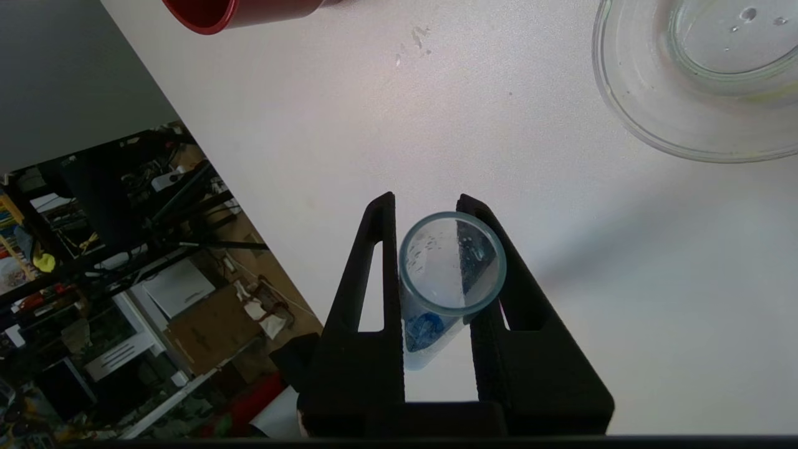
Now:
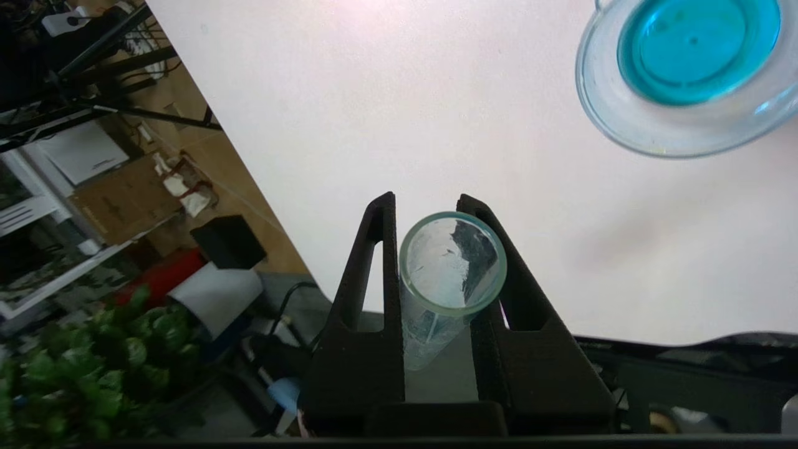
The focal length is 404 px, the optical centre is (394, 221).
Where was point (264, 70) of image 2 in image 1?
[287, 170]
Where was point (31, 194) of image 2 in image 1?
[135, 332]
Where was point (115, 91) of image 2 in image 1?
[203, 229]
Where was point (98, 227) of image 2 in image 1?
[187, 358]
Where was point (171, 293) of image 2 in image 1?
[253, 421]
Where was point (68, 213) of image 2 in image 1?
[163, 346]
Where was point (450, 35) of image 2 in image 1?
[451, 87]
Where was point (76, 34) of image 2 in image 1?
[173, 187]
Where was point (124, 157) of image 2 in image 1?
[212, 288]
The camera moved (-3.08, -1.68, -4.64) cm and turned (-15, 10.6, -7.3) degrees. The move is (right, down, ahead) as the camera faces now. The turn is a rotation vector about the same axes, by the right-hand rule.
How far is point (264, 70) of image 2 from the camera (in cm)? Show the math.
Match in image 1: (287, 170)
Lens distortion: small
Corrected for the turn = (287, 170) rotated by (15, -10.6, 7.3) degrees = (205, 27)
Disparity in x = 205 − 264 = -59 px
Pixels from centre = 205 − 394 = -189 px
Depth = (focal length × move right − pixels from centre × move ahead) / disparity = (404 × (-3.08) − (-189) × (-4.64)) / (-59) = (-1244.32 − 876.96) / (-59) = -2121.28 / (-59) = 36.0 cm
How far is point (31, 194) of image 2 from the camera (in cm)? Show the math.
Match in image 1: (135, 332)
Lens distortion: small
Corrected for the turn = (135, 332) rotated by (15, -10.6, 7.3) degrees = (17, 189)
Disparity in x = 17 − 31 = -14 px
Pixels from centre = 17 − 394 = -377 px
Depth = (focal length × move right − pixels from centre × move ahead) / disparity = (404 × (-3.08) − (-377) × (-4.64)) / (-14) = (-1244.32 − 1749.28) / (-14) = -2993.6 / (-14) = 213.8 cm
